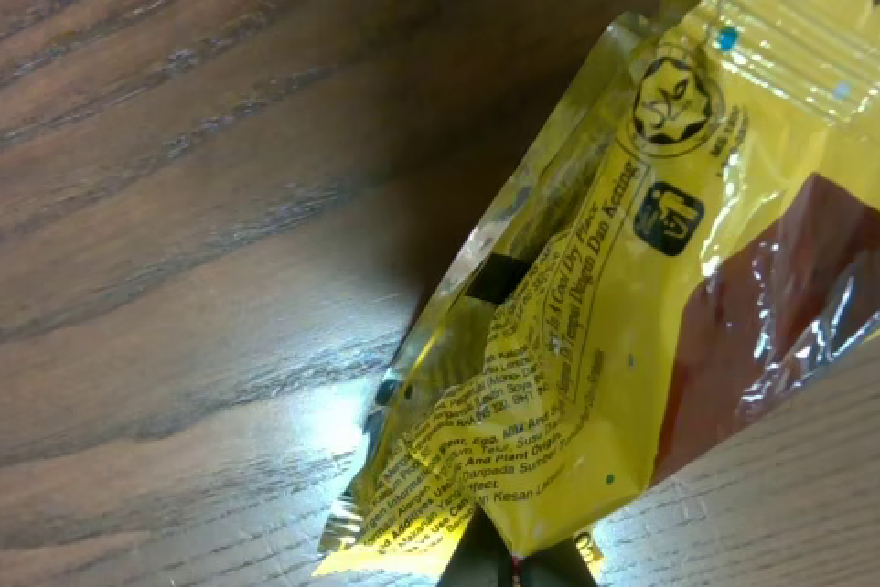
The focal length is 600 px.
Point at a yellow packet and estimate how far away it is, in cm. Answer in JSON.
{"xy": [787, 174], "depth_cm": 7.1}
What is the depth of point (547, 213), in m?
0.087
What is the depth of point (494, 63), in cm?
8.9
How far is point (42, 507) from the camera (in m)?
0.122
